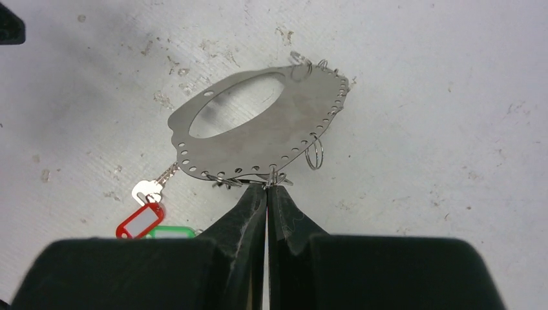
Depth comparison between the surface at (x=452, y=150) and the surface at (x=126, y=97): which is farther? That's the surface at (x=452, y=150).
Depth comparison between the surface at (x=35, y=109) and the surface at (x=415, y=182): which is farther? That's the surface at (x=415, y=182).
Depth comparison between the surface at (x=493, y=221) and the surface at (x=135, y=53): which is farther? That's the surface at (x=493, y=221).
does the camera sit more than 200 millimetres from the surface at (x=232, y=49) Yes
how far is it the surface at (x=493, y=221) to the surface at (x=232, y=49)
[millimeters] Around 342 millimetres.
How far does the surface at (x=135, y=53) sit from the surface at (x=415, y=182)? [millimeters] Somewhere around 309 millimetres.
Estimate the true distance between the surface at (x=126, y=97) and the surface at (x=452, y=150). [millimeters] Approximately 339 millimetres.
